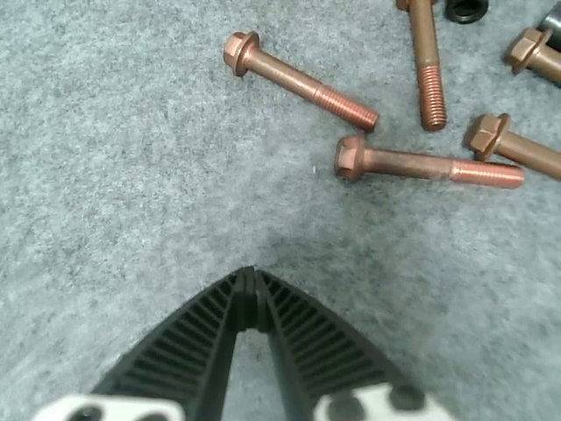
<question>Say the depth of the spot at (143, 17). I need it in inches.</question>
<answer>7.9 inches.</answer>
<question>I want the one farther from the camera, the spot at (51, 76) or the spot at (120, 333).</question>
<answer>The spot at (51, 76).</answer>
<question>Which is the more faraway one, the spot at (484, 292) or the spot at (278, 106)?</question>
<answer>The spot at (278, 106).</answer>
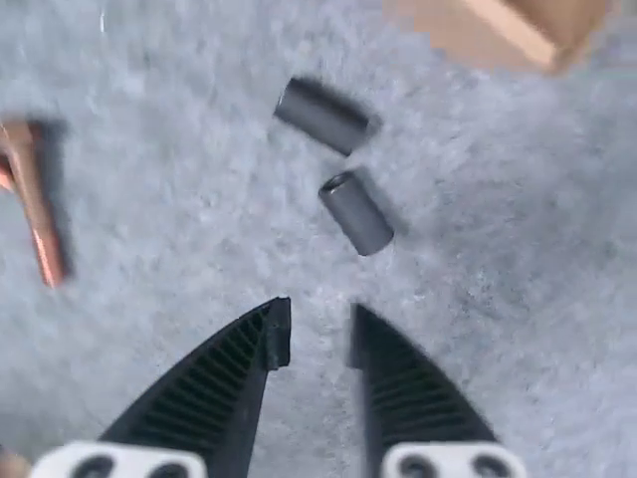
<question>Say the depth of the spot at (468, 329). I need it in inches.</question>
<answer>9.0 inches.</answer>
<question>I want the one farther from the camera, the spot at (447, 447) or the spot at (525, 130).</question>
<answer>The spot at (525, 130).</answer>
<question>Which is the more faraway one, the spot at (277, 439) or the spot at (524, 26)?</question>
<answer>The spot at (277, 439).</answer>
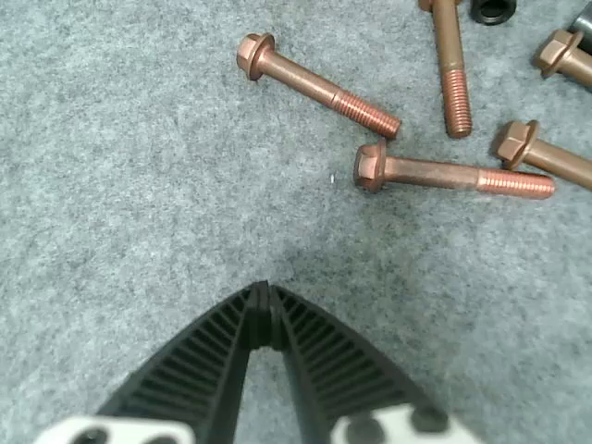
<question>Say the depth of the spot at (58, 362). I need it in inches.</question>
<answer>6.1 inches.</answer>
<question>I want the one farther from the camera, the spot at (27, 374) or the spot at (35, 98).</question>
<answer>The spot at (35, 98).</answer>
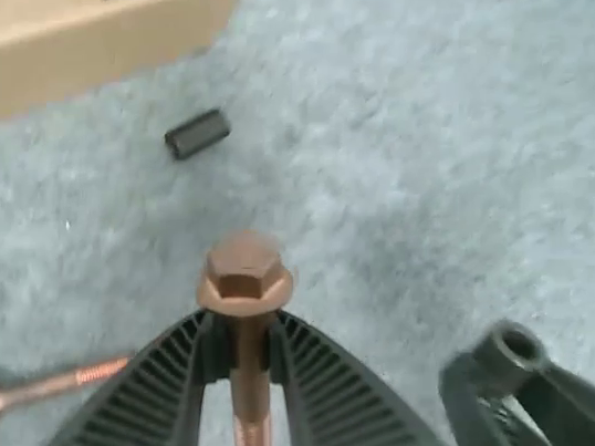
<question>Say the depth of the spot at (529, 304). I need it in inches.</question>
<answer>14.7 inches.</answer>
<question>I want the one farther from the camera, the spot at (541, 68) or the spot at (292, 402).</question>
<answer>The spot at (541, 68).</answer>
